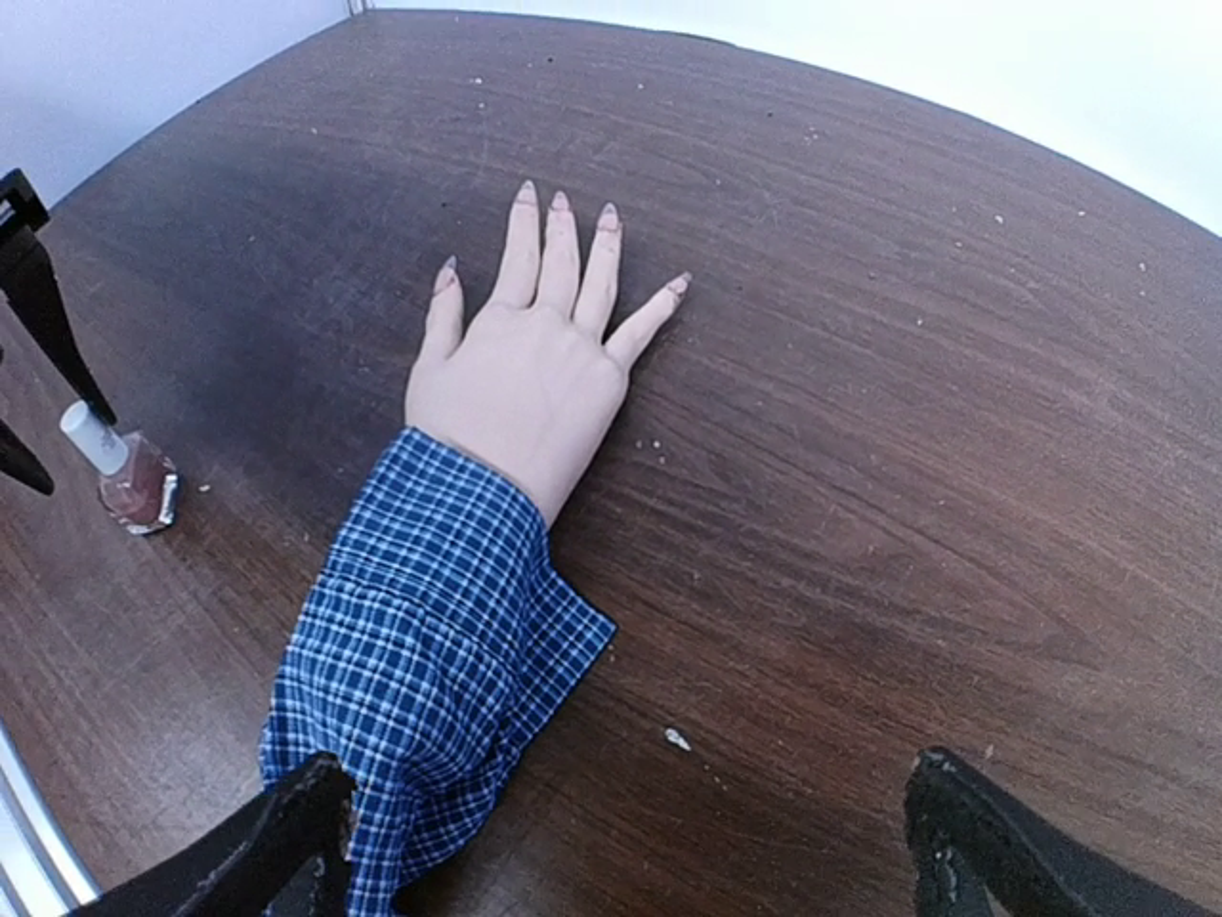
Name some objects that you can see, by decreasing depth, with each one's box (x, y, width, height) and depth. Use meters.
mannequin hand: [405, 181, 284, 346]; 0.230 m
blue plaid cloth: [260, 430, 355, 487]; 0.157 m

